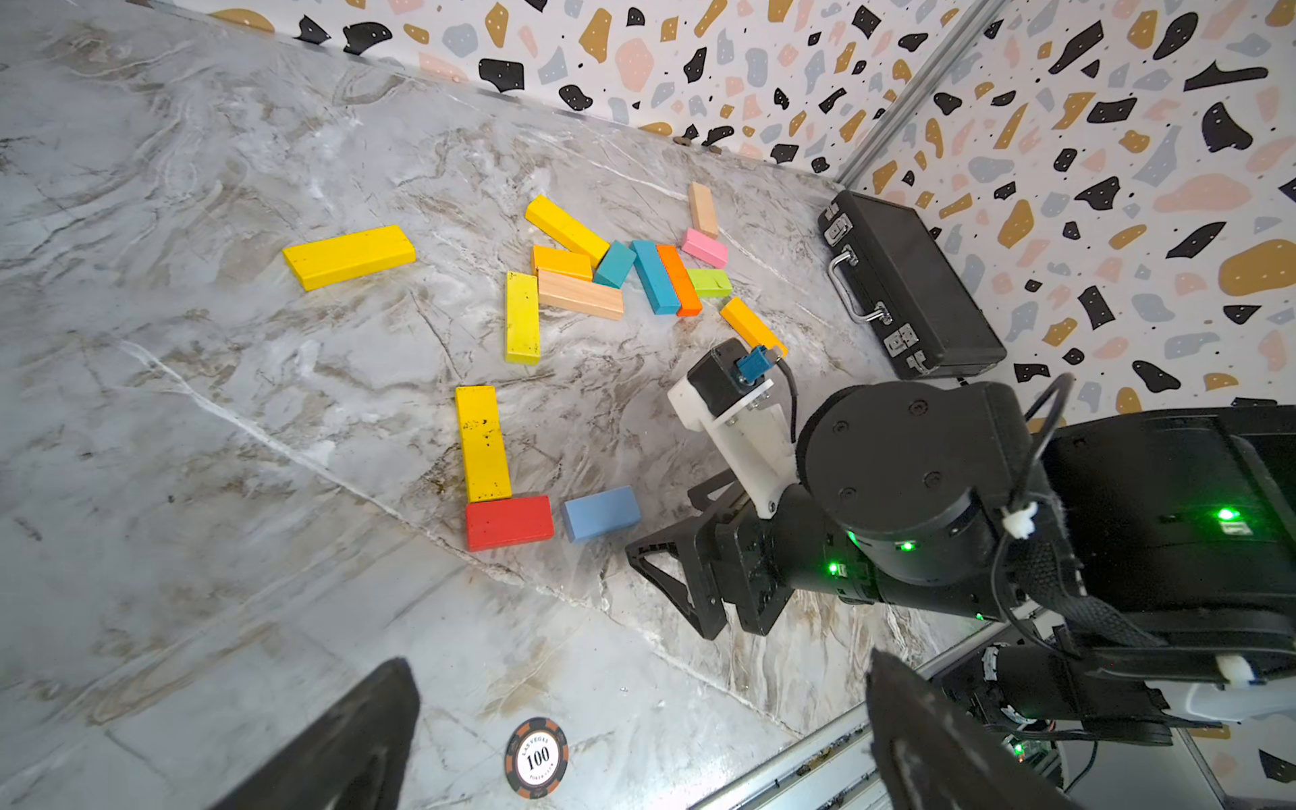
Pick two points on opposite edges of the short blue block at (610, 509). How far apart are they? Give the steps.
Real span ≈ 6.0 cm
Edges: (566, 525), (636, 500)
Span in the image = √((636 − 566)² + (525 − 500)²) = 74 px
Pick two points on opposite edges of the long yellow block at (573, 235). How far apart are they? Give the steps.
Real span ≈ 9.1 cm
Edges: (530, 204), (602, 256)
Span in the image = √((602 − 530)² + (256 − 204)²) = 89 px
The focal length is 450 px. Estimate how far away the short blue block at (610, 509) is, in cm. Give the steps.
Distance from the camera = focal length × real span ÷ span in the image = 450 × 6.0 ÷ 74 = 36.5 cm
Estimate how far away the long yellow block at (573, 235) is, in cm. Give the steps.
Distance from the camera = focal length × real span ÷ span in the image = 450 × 9.1 ÷ 89 = 46.0 cm
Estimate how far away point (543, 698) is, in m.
0.303
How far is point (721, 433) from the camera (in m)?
0.258
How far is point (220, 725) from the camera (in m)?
0.238
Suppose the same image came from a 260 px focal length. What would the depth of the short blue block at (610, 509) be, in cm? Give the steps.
Distance from the camera = focal length × real span ÷ span in the image = 260 × 6.0 ÷ 74 = 21.1 cm
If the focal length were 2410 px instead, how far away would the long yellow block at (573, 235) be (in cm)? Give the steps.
Distance from the camera = focal length × real span ÷ span in the image = 2410 × 9.1 ÷ 89 = 246.4 cm
